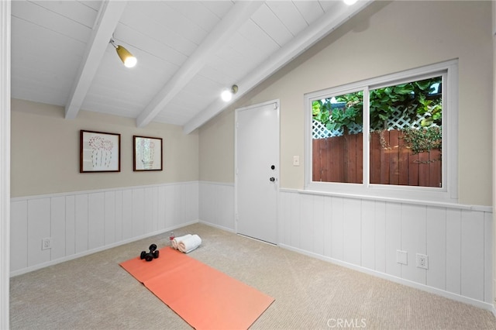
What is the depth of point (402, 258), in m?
2.11
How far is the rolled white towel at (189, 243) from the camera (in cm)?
282.0
